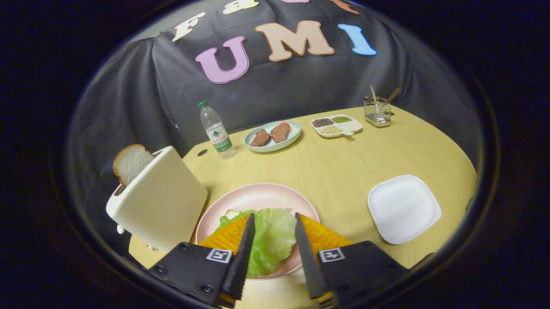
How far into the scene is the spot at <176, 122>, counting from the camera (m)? About 0.735 metres from the camera.
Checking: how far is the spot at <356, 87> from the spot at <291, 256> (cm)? 87.2 centimetres or so.
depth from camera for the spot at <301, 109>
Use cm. Depth: 72.6 centimetres.
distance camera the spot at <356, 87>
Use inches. It's about 23.6 inches away.
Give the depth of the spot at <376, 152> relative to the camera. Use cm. Estimated at 29.4 centimetres.
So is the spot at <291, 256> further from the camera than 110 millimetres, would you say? yes
